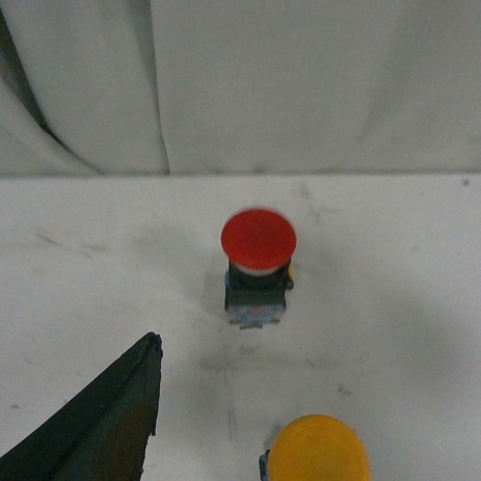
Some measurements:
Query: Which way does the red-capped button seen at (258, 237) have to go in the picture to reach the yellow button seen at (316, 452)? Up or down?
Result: down
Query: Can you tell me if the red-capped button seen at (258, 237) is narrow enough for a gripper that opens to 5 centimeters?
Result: yes
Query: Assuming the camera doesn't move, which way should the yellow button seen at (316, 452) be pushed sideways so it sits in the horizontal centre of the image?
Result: left
